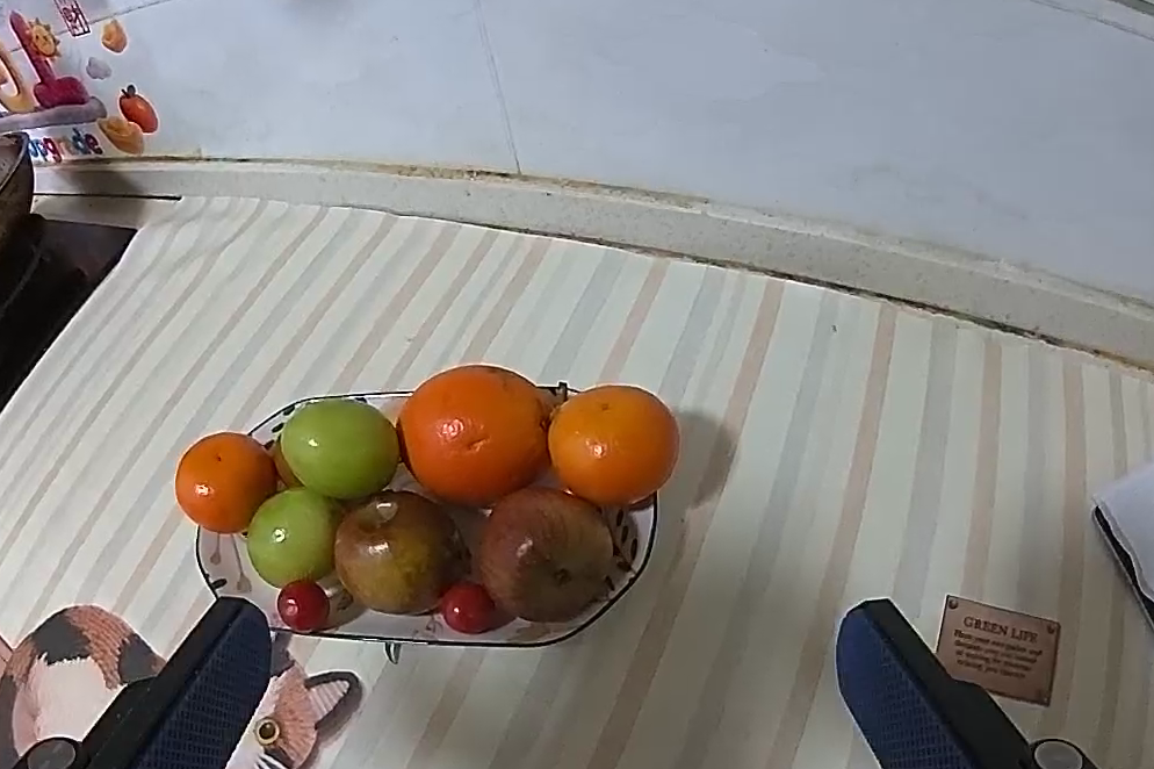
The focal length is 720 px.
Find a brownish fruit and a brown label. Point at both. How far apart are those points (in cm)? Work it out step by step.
Brownish fruit: pixel (546, 545), depth ≈ 32.5 cm
Brown label: pixel (997, 649), depth ≈ 31.3 cm
Offset across the image ≈ 25.0 cm
Depth offset = 32.5 - 31.3 = 1.2 cm
Distance = √(offset across the image² + depth offset²) = √(25.0² + 1.2²) = 25.0 cm
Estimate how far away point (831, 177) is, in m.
0.42
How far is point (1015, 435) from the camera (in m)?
0.38
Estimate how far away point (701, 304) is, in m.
0.49
